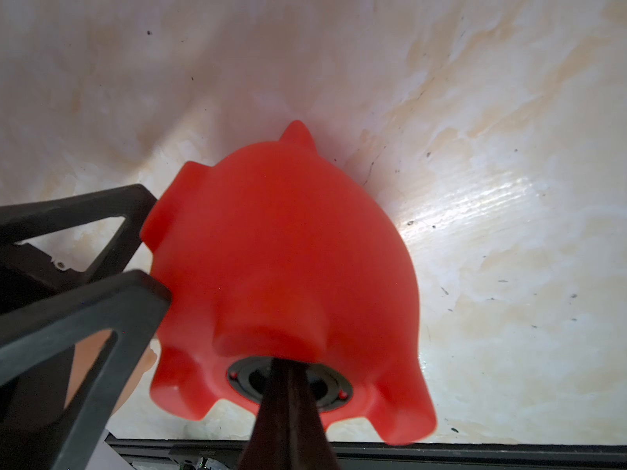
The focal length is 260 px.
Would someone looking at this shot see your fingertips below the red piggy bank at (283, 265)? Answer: Yes.
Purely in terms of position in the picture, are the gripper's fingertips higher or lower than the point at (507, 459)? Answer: In the picture, the gripper's fingertips appear higher than the point at (507, 459).
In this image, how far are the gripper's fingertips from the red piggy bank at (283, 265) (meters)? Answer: 0.048 m in a straight line.
